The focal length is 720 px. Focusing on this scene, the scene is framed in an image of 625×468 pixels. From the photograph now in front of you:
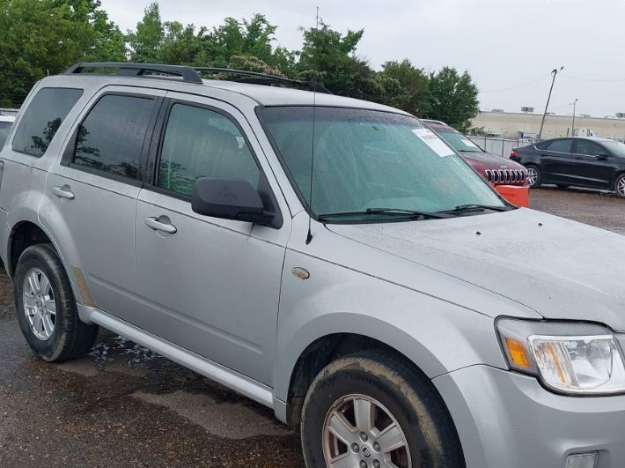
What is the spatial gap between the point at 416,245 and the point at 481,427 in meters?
0.84

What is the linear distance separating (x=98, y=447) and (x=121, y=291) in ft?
2.92

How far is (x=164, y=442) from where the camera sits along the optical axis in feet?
12.6

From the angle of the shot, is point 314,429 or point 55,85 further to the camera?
point 55,85

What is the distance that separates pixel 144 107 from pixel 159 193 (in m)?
0.63

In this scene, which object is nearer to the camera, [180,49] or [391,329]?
[391,329]

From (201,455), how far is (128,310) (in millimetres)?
974

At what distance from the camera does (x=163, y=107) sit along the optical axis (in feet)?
13.6

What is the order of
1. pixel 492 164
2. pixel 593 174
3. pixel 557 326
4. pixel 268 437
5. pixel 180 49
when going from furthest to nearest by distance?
pixel 180 49
pixel 593 174
pixel 492 164
pixel 268 437
pixel 557 326

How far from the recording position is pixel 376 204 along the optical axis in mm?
3493

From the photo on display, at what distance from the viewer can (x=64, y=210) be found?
14.9 feet

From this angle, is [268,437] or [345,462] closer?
[345,462]

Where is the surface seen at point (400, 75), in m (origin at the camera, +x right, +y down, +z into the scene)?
(7.00, -12.55, 57.56)

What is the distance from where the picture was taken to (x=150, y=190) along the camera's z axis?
4.00 metres

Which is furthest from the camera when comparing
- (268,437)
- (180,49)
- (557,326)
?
(180,49)

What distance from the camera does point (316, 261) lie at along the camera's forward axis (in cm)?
307

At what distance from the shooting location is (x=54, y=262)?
4.68 m

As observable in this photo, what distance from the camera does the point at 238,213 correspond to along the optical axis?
3.21m

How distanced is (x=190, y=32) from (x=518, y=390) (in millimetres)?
52729

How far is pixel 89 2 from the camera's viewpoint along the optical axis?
57.8 m

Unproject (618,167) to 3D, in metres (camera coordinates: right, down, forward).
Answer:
(8.27, -1.78, 19.17)

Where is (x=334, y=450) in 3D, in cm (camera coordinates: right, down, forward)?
(9, 93, 302)

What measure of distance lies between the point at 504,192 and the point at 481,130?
59.5 metres
